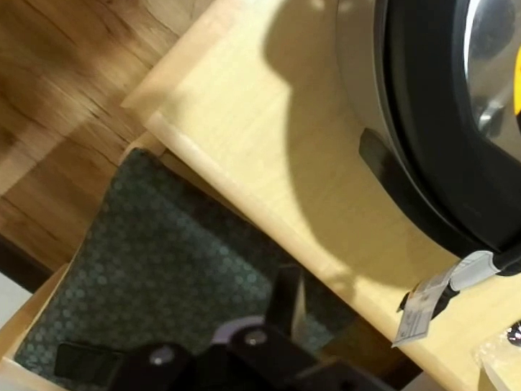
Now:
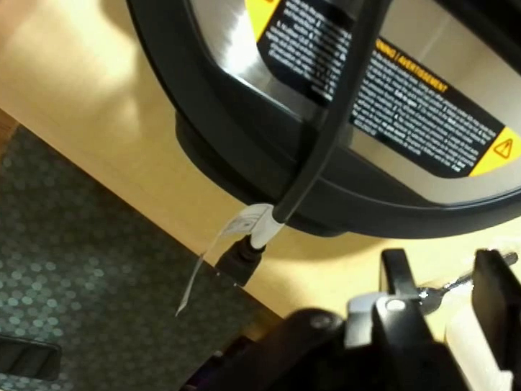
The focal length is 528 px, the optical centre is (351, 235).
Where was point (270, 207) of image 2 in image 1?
[489, 254]
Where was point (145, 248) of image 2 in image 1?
[237, 269]
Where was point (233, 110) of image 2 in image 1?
[484, 171]
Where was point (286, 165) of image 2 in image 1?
[519, 219]
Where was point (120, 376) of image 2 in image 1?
out of view
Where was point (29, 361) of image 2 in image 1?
hidden
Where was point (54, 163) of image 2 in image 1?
[161, 187]
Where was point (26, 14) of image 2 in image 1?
[196, 60]
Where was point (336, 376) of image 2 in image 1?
on the gripper
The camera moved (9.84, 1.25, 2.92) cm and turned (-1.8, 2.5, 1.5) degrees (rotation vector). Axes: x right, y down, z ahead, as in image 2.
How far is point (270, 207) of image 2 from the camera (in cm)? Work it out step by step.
In image 1: (489, 254)
Lens distortion: small
Without the rotation = (489, 254) rotated by (1.8, -2.5, -1.5) degrees = (465, 234)
Shift in x = 465 - 270 = 195 px
Pixels from centre = 465 - 351 = 114 px
Depth = (focal length * move right - pixels from centre * move ahead) / shift = (528 * 9.84 - 114 * 2.92) / 195 = (5195.52 - 332.88) / 195 = 4862.64 / 195 = 24.9 cm
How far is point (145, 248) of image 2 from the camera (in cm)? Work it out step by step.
In image 1: (237, 269)
Lens distortion: small
Without the rotation = (237, 269) rotated by (1.8, -2.5, -1.5) degrees = (214, 256)
Shift in x = 214 - 145 = 69 px
Pixels from centre = 214 - 351 = -137 px
Depth = (focal length * move right - pixels from centre * move ahead) / shift = (528 * 9.84 - (-137) * 2.92) / 69 = (5195.52 - (-400.04)) / 69 = 5595.56 / 69 = 81.1 cm
